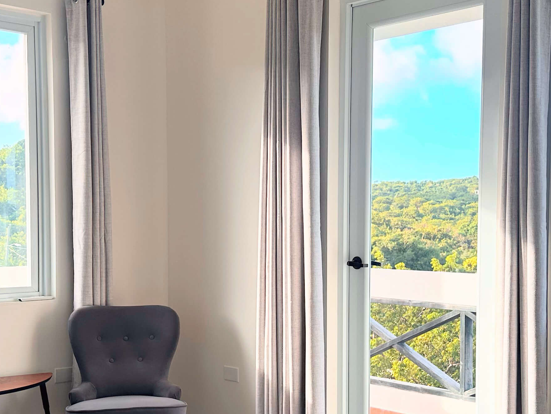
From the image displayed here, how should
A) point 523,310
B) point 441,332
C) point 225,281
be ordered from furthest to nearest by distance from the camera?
point 225,281 → point 441,332 → point 523,310

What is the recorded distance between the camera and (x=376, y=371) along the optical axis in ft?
12.8

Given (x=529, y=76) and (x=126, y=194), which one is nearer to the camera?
(x=529, y=76)

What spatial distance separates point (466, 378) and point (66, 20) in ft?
9.23

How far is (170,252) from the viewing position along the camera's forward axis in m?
4.93

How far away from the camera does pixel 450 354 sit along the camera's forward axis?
361 centimetres

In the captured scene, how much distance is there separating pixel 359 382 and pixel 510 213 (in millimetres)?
1302

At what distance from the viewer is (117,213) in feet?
15.5

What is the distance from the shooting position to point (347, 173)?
4.02 meters

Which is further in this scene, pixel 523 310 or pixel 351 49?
pixel 351 49

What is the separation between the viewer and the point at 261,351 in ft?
13.7

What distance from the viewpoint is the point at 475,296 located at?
138 inches

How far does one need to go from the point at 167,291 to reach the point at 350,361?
1.43 meters

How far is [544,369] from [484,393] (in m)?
0.42

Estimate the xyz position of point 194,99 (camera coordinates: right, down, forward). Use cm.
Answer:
(-47, -62, 476)

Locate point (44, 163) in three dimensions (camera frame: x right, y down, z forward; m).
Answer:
(-1.28, -0.24, 4.46)

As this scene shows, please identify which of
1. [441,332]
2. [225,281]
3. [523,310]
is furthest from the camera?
[225,281]

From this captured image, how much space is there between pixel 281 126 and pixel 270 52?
15.2 inches

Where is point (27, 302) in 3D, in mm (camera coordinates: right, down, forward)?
(-1328, 514, 4271)

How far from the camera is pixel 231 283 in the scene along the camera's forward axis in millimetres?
4533

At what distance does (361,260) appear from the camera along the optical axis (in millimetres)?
3948

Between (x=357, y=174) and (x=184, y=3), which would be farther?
(x=184, y=3)

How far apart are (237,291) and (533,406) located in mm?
1935
